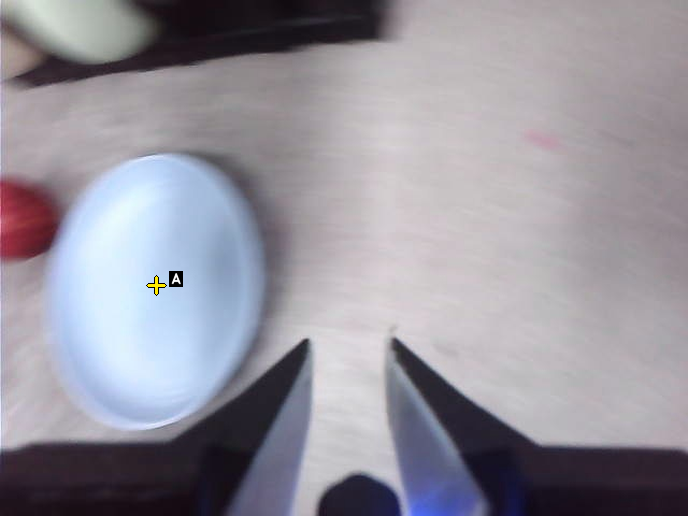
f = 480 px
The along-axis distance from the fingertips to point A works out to 23.2 cm.
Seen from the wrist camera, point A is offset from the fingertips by 15.3 cm to the left.
